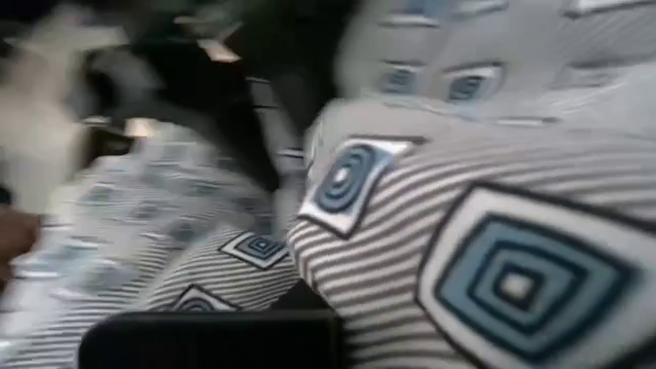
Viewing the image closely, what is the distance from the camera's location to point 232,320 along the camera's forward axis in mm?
35

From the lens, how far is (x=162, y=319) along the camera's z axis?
0.035m

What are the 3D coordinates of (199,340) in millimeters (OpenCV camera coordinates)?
(-14, 17, 36)

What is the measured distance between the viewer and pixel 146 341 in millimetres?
36

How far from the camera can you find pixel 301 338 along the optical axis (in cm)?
3.5

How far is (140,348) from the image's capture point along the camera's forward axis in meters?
0.036

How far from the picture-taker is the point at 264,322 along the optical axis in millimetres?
35

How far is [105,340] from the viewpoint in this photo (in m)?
0.036

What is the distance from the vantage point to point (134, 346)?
3.6 cm

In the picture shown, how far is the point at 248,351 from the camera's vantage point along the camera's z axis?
0.118 feet
